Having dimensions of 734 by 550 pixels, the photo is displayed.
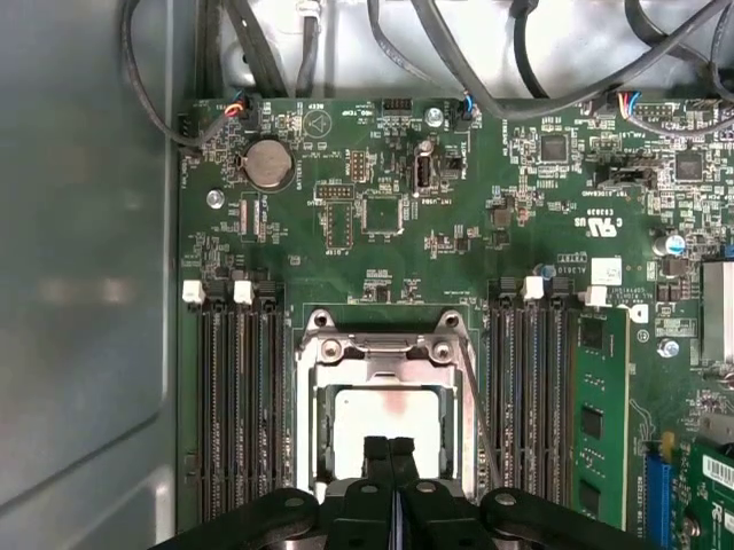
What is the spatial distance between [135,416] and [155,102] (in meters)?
0.123

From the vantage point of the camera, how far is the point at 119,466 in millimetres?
156

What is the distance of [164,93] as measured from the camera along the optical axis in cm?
18.8

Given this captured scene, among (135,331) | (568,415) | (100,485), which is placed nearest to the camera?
(100,485)

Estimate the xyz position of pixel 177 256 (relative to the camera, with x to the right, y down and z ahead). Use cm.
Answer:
(-8.1, -1.0, 19.7)

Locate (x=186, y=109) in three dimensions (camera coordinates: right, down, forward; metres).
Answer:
(-0.077, -0.074, 0.196)

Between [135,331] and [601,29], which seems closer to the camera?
[135,331]

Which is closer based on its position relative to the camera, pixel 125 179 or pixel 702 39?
pixel 125 179

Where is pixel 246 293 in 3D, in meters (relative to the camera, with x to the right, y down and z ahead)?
(-0.046, 0.005, 0.178)

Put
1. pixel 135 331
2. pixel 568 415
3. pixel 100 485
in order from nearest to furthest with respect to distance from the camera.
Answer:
pixel 100 485, pixel 135 331, pixel 568 415

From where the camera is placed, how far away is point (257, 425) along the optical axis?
7.64 inches

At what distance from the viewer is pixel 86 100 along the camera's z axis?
0.453 feet

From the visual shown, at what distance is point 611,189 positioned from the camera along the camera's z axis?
0.194 metres

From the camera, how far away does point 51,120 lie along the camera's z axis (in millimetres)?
123

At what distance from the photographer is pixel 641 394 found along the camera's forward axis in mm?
193

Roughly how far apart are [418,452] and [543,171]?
5.10 inches

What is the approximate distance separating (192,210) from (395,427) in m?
0.127

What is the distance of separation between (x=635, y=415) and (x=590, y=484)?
39 mm

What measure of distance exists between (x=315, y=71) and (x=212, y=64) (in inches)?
1.91

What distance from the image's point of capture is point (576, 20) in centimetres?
20.9

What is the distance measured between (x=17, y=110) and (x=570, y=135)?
195 millimetres

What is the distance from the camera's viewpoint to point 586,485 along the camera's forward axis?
0.177 m

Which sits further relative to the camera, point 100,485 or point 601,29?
point 601,29
